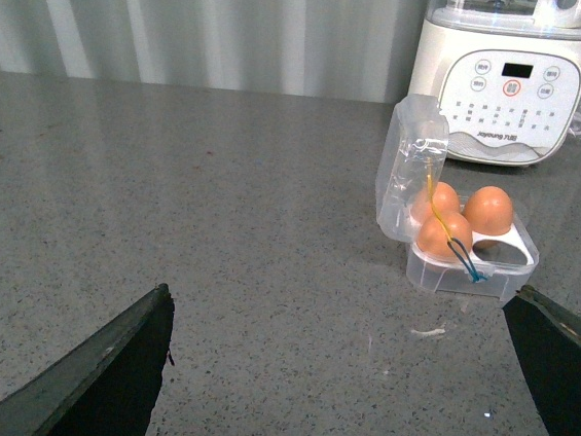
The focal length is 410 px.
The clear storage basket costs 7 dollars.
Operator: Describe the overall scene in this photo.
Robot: A dark grey speckled surface stretches out in front of a pale wall. On the right, a clear plastic container holds round orange items, with a clear plastic object beside it and a white appliance with buttons behind. Dark gripper fingers show at the lower left and right edges.
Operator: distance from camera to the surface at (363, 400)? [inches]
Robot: 9.8 in
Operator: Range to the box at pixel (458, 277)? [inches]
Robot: 12.6 in
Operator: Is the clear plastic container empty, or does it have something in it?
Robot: The clear plastic container has something in it.
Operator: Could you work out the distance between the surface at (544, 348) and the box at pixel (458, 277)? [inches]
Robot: 9.8 in
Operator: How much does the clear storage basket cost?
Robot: The clear storage basket costs 7 dollars.
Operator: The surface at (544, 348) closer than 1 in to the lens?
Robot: No
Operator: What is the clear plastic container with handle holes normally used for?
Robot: Holding and storing things
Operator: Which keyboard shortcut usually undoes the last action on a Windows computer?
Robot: Ctrl+Z
